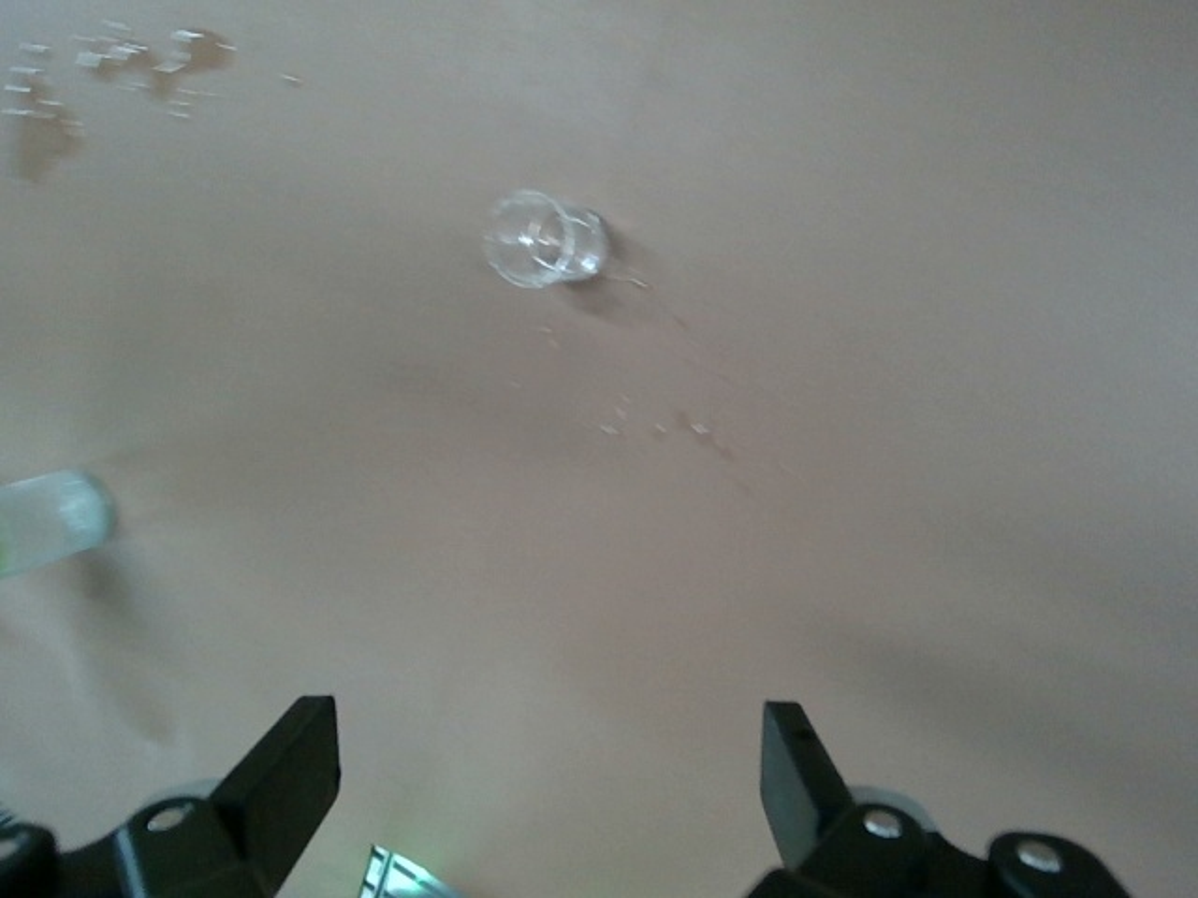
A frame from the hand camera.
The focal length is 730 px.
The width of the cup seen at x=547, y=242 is 5.1 centimetres.
